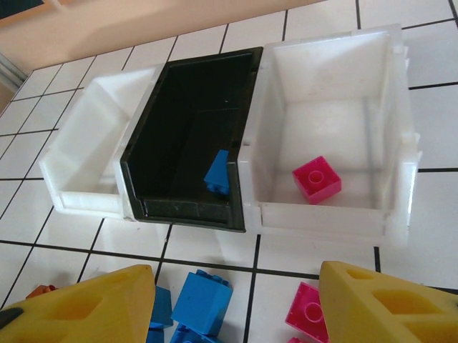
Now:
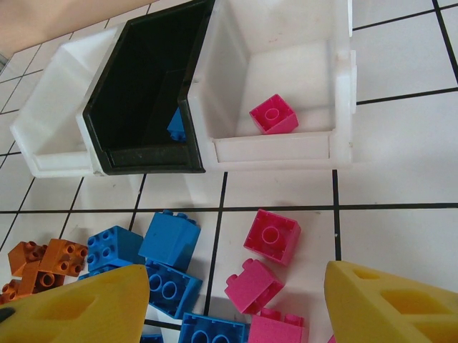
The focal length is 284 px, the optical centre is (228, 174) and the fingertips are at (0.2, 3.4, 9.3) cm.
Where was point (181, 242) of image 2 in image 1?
[215, 308]
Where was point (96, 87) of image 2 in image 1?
[134, 132]
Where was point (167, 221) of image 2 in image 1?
[201, 284]
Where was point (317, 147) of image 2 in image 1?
[370, 225]
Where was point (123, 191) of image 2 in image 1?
[148, 237]
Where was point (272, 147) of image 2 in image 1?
[321, 219]
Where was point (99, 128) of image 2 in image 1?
[134, 175]
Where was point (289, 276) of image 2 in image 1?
out of view
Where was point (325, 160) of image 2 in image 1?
[377, 238]
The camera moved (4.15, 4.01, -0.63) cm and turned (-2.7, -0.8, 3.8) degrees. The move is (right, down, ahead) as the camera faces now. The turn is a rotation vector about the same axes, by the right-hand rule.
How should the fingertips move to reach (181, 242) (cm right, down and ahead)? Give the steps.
Same point in image 1: (215, 308)
Lens distortion: small
Corrected for the turn = (215, 308) rotated by (2.7, 0.8, -3.8) degrees = (227, 292)
Disparity in y = 292 − 242 = 50 px
Pixels from centre = 292 − 174 = 118 px
Depth = (focal length × move down − pixels from centre × move ahead) / disparity = (284 × 4.01 − 118 × (-0.63)) / 50 = (1138.84 − (-74.34)) / 50 = 1213.18 / 50 = 24.3 cm
Right of the camera = (x − centre x) × depth / focal length = (181 − 228) × 24.3 / 284 = -4.0 cm
Down from the camera = (y − centre y) × depth / focal length = (242 − 174) × 24.3 / 284 = 5.8 cm
From the fingertips = (right, down, depth) − fingertips = (-4.0, 5.8, 24.3) − (0.2, 3.4, 9.3) = (-4.2, 2.4, 15.0) cm
Is that point where the fingertips would close? no
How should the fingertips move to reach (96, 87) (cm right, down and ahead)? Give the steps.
Same point in image 1: (134, 132)
Lens distortion: small
Corrected for the turn = (134, 132) rotated by (2.7, 0.8, -3.8) degrees = (135, 125)
Disparity in x = 135 − 96 = 39 px
Pixels from centre = 135 − 228 = -93 px
Depth = (focal length × move right − pixels from centre × move ahead) / disparity = (284 × 4.15 − (-93) × (-0.63)) / 39 = (1178.6 − 58.59) / 39 = 1120.01 / 39 = 28.7 cm
Right of the camera ≈ -13.5 cm
Down from the camera ≈ -8.9 cm
From the fingertips = (right, down, depth) − fingertips = (-13.5, -8.9, 28.7) − (0.2, 3.4, 9.3) = (-13.7, -12.3, 19.4) cm
Is that point where the fingertips would close? no
